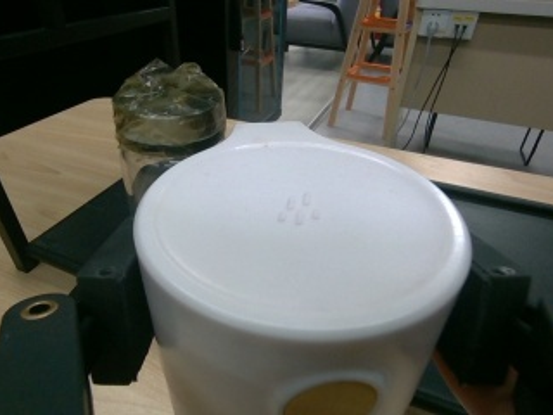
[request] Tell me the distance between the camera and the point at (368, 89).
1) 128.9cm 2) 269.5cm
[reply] 2) 269.5cm
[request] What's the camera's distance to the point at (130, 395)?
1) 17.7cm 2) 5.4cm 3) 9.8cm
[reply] 1) 17.7cm
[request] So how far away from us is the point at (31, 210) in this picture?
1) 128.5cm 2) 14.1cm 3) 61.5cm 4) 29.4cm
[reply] 4) 29.4cm
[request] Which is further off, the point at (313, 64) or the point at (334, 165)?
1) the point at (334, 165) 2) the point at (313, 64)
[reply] 2) the point at (313, 64)
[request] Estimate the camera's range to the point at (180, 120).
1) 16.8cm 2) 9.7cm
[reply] 1) 16.8cm
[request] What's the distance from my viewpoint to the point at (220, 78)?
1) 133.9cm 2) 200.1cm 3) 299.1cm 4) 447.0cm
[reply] 1) 133.9cm
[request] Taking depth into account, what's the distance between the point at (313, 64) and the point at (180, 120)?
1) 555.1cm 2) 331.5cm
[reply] 2) 331.5cm
